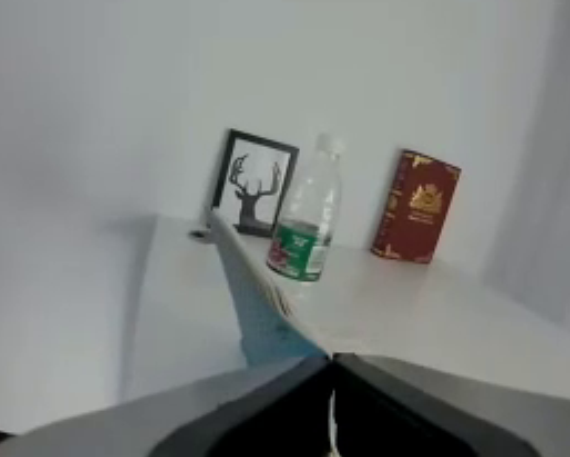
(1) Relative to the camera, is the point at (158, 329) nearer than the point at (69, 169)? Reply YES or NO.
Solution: YES.
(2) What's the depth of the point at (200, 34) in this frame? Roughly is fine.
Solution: Approx. 22 inches.
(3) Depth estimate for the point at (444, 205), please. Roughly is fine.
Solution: Approx. 32 inches.
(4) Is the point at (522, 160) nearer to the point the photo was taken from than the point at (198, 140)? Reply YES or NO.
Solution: NO.
